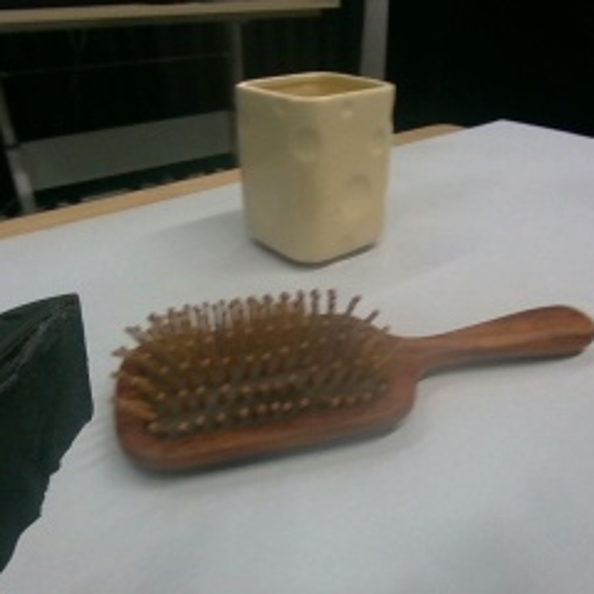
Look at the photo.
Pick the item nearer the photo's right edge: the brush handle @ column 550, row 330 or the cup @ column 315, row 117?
the brush handle
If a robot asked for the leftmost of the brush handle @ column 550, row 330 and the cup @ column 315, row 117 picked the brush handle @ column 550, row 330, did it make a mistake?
yes
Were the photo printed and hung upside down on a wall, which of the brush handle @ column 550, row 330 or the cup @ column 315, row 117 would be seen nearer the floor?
the cup
